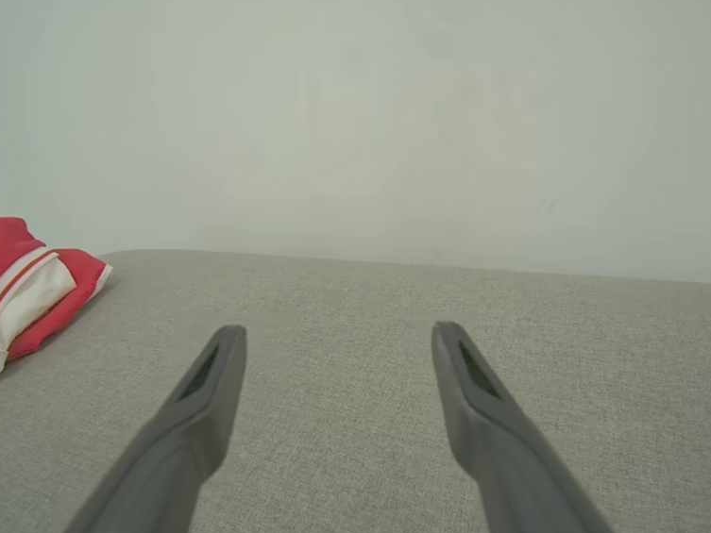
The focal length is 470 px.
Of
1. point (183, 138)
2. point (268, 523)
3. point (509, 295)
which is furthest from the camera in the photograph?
point (183, 138)

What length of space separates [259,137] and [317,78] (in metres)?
0.118

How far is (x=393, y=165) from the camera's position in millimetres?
586

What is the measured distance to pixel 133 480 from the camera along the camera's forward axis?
6.7 cm

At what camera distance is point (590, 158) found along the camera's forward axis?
495mm

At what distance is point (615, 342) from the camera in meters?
0.290

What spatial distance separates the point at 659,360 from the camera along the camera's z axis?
268 mm

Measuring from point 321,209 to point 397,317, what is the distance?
33.5 cm

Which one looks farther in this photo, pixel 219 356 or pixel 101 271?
pixel 101 271

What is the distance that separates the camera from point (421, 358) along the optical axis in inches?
11.80

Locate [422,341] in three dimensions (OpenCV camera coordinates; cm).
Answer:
(4.7, 5.2, 31.6)

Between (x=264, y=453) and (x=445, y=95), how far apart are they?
16.95 inches

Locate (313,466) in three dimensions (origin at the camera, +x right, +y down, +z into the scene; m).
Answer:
(-0.022, 0.106, 0.233)

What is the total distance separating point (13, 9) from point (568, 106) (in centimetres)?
78.8

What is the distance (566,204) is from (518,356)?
0.297m

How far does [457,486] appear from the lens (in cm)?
21.1

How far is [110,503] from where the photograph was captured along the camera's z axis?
6.2cm

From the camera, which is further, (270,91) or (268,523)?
(270,91)

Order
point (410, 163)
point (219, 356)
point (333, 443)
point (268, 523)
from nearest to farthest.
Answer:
point (219, 356), point (268, 523), point (333, 443), point (410, 163)

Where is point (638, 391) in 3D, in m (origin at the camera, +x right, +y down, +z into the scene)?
(0.159, 0.070, 0.249)

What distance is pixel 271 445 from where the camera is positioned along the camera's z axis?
9.84 inches

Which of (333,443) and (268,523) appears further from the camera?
(333,443)

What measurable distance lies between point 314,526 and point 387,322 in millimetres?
167
